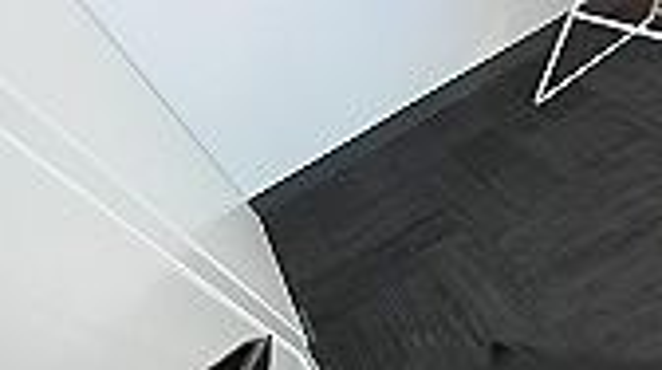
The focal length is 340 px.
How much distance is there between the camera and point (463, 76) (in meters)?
1.24

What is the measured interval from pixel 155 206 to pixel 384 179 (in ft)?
2.53

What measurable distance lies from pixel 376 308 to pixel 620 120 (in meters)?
0.89

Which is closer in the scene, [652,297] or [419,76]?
[652,297]

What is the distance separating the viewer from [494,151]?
1.09 metres

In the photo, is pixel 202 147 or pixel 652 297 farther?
pixel 202 147

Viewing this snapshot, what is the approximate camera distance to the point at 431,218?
1.03 meters

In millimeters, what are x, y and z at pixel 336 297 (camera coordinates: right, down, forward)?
(45, 318, 1002)

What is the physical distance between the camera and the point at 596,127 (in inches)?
39.25

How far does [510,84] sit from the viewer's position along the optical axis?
1226 mm

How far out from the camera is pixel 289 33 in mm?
928

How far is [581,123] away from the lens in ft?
3.37

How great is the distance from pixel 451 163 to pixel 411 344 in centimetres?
57.9

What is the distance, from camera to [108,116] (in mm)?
638

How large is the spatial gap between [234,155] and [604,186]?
104.4cm

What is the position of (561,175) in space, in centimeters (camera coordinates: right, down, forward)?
(66.9, -3.6, 95.4)

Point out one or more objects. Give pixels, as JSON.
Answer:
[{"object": "white panel", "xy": [100, 277]}]

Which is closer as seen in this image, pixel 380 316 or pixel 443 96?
pixel 380 316
